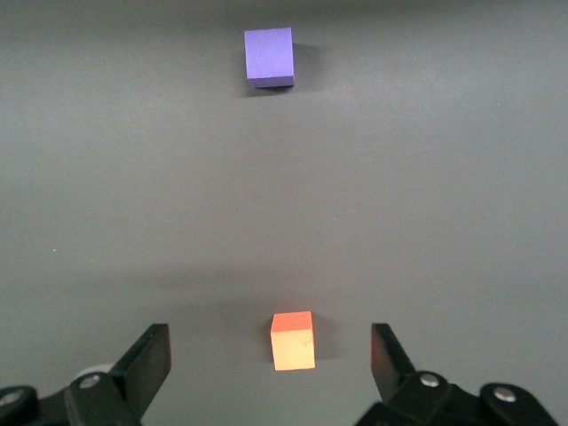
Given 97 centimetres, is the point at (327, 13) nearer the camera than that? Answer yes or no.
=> yes
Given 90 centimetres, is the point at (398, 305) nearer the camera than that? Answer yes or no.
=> yes
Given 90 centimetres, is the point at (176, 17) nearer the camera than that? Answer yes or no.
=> yes
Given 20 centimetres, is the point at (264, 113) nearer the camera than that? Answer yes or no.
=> no
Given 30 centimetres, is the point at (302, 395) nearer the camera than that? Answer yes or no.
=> no
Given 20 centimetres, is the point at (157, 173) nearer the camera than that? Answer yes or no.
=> no
